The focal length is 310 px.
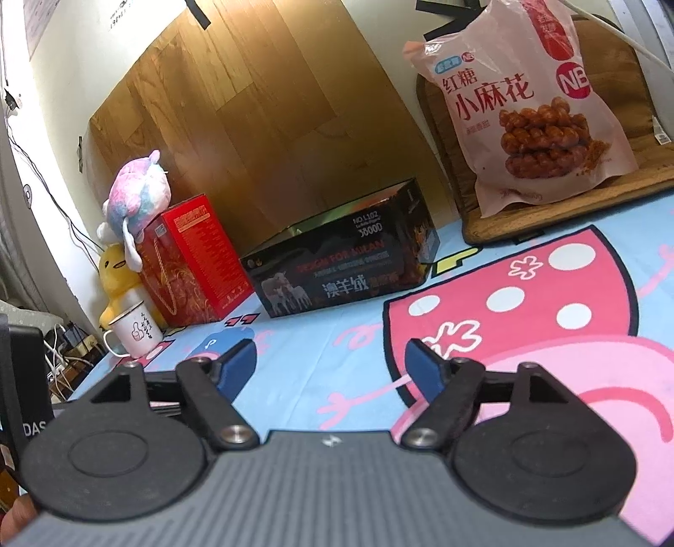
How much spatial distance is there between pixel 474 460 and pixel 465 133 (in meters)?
0.357

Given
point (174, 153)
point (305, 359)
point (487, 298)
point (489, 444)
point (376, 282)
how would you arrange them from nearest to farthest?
point (489, 444), point (487, 298), point (305, 359), point (376, 282), point (174, 153)

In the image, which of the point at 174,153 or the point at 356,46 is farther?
the point at 174,153

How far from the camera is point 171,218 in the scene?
44.3 cm

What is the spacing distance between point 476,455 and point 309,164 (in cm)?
45.4

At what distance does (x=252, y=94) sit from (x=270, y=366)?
0.393m

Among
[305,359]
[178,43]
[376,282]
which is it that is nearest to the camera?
[305,359]

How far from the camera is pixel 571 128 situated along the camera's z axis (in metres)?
0.225

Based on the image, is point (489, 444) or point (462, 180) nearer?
point (489, 444)

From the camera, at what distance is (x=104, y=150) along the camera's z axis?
22.56 inches

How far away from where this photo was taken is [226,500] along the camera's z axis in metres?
0.038

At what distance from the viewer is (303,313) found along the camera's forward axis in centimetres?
35.0

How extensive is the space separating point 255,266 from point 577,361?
32.6 cm

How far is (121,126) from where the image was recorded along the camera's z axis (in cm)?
53.1

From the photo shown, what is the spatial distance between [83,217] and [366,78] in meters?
0.886

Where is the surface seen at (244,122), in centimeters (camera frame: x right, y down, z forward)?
(-13.4, -23.4, 44.8)

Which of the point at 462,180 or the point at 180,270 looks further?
the point at 180,270

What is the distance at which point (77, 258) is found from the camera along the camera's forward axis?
0.714m

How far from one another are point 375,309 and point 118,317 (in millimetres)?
490

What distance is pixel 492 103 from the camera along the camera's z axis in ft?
0.887

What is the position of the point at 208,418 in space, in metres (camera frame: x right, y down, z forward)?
(-0.028, 0.034, 0.062)

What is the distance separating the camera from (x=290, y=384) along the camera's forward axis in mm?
232

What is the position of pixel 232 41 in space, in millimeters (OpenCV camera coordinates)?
(-157, -369, 392)
